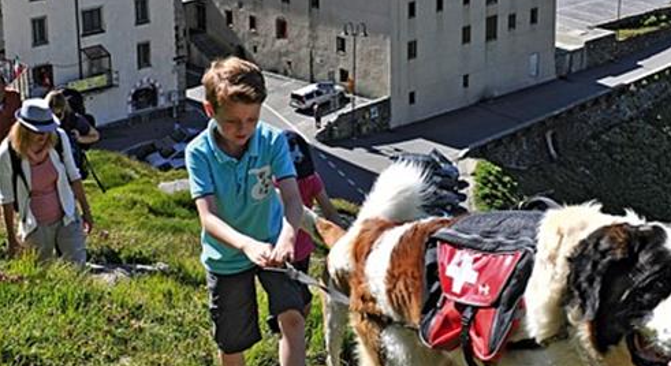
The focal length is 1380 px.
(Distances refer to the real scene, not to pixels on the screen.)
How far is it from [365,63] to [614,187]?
11.6m

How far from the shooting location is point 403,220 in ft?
28.0

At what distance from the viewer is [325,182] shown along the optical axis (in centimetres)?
4691

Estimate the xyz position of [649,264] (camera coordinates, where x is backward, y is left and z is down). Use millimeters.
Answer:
(-6362, -1445, 374)

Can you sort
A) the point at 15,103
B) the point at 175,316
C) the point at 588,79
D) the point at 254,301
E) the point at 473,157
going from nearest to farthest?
1. the point at 254,301
2. the point at 175,316
3. the point at 15,103
4. the point at 473,157
5. the point at 588,79

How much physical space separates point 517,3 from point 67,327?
5310cm

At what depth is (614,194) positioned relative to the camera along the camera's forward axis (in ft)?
172

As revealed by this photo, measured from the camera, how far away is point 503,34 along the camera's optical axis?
199 ft

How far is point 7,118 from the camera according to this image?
14496 millimetres

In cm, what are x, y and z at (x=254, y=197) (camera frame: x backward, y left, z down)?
(-864, 50, 9)

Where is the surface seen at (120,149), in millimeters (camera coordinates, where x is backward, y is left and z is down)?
(-49492, 7677, -1199)

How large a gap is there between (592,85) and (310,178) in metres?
51.2

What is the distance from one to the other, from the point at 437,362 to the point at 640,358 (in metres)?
1.47

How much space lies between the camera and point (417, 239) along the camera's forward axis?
25.1 ft

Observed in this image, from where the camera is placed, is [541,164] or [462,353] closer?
[462,353]

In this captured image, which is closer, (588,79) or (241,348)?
(241,348)

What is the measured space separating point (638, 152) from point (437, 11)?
400 inches

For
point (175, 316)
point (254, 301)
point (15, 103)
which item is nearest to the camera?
point (254, 301)

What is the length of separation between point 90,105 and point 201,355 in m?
43.6

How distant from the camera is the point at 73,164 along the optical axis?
1265cm

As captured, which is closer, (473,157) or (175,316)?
(175,316)

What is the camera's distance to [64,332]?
370 inches

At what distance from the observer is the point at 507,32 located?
200 feet
